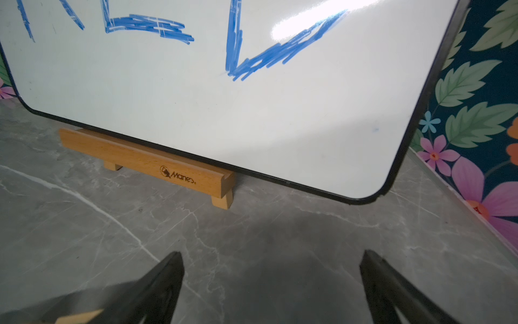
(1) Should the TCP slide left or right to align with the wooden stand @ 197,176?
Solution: left
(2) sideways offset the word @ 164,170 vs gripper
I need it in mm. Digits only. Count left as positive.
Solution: 96
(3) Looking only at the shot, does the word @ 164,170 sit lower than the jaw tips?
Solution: no
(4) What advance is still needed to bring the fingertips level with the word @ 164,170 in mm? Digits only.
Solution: 81
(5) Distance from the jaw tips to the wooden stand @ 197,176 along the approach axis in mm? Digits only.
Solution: 71
